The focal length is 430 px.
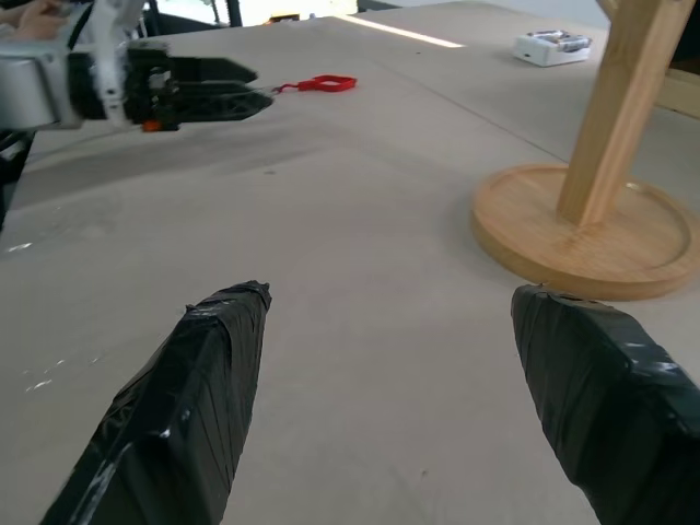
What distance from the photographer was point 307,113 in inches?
16.75

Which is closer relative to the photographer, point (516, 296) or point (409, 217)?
point (516, 296)

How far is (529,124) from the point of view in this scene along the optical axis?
387mm

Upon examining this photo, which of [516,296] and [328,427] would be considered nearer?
[516,296]

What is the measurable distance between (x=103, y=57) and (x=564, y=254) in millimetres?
322

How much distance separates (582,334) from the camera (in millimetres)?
72

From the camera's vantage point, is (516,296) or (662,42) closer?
(516,296)

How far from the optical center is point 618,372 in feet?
0.206

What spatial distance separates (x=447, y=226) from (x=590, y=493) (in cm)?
20.7

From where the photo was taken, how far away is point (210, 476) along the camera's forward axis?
6.4cm

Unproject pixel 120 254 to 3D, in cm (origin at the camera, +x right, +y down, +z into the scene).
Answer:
(-13.1, -0.6, 25.4)

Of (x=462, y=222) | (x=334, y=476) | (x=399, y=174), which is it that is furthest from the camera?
(x=399, y=174)

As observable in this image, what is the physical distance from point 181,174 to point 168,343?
291 millimetres

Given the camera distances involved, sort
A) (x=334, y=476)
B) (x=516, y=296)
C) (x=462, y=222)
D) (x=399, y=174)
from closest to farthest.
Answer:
(x=516, y=296)
(x=334, y=476)
(x=462, y=222)
(x=399, y=174)

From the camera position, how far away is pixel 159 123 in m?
0.324

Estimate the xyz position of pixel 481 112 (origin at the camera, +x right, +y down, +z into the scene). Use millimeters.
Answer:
(134, -146, 415)

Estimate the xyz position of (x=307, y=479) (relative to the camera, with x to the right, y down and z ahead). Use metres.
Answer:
(-0.012, 0.073, 0.146)

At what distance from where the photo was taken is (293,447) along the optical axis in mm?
155

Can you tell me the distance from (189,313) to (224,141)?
0.331 meters

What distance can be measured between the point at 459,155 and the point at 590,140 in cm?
12.3

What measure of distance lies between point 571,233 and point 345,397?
0.161 metres

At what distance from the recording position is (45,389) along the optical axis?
0.182m

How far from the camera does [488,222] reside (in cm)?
25.0
